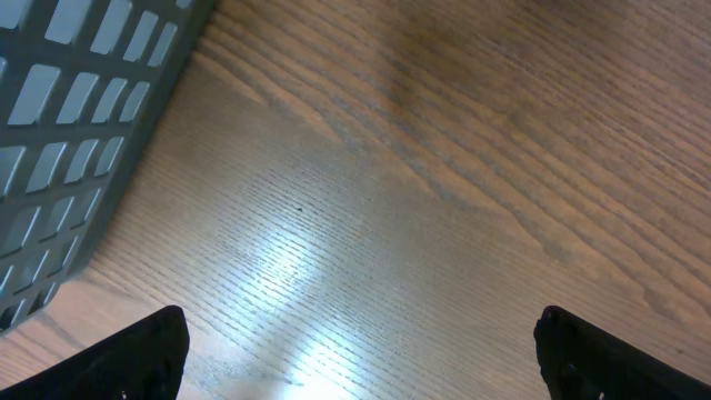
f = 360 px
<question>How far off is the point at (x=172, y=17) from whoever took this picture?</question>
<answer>7.6 inches</answer>
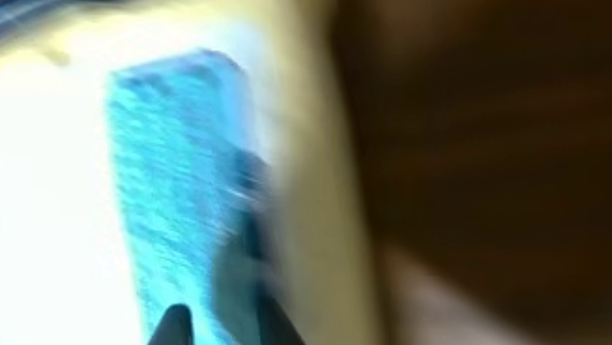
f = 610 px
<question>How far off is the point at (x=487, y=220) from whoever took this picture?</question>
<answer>4.2 inches</answer>
